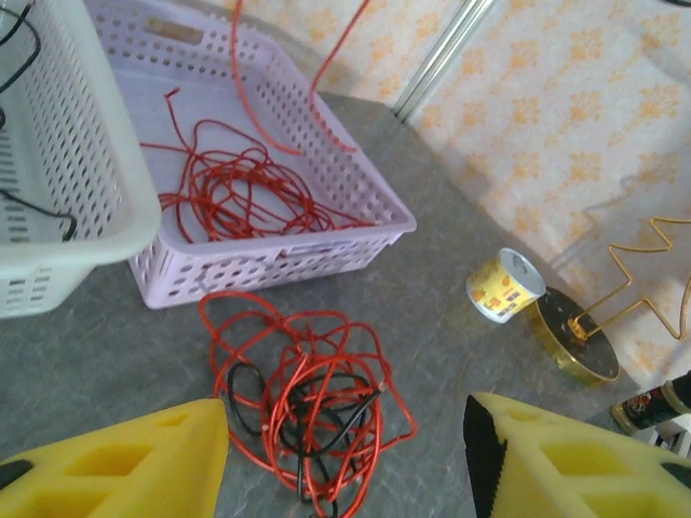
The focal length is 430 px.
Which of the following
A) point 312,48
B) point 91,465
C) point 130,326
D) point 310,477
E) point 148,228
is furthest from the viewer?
point 312,48

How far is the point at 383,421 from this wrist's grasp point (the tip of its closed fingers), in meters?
0.276

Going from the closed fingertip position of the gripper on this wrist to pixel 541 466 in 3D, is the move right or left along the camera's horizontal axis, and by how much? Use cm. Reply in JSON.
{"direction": "right", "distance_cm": 2.8}

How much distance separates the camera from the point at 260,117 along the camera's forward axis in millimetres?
553

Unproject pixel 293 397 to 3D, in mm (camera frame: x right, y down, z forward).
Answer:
(-32, 93, 286)

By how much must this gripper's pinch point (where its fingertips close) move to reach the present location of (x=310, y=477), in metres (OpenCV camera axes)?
(-0.020, 0.103, 0.173)

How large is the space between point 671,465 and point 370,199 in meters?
0.400

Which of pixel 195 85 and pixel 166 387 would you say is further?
pixel 195 85

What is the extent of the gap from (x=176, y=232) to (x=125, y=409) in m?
0.155

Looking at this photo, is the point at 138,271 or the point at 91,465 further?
the point at 138,271

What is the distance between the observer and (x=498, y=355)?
49.5 cm

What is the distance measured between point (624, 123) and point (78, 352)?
74.1 cm

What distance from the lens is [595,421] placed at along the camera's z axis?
0.508m

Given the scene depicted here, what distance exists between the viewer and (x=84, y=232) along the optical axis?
0.866 ft

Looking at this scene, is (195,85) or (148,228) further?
(195,85)

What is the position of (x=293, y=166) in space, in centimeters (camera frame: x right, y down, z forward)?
(-5.7, -11.3, 51.4)

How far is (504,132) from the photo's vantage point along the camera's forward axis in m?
0.757

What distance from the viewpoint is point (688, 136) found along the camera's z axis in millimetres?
581

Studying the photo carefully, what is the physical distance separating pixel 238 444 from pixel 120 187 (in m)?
0.174

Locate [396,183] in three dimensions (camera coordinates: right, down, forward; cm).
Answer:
(8.6, -11.6, 64.7)

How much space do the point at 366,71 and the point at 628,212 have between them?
489 millimetres

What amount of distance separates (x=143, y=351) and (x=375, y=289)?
0.242 m

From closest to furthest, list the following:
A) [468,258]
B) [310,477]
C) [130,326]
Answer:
[310,477] < [130,326] < [468,258]

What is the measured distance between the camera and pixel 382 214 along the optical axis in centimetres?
44.1

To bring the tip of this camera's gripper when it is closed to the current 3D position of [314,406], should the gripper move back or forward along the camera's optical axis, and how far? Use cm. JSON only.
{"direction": "forward", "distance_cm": 18.5}

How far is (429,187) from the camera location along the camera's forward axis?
70.0cm

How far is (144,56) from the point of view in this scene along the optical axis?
0.471m
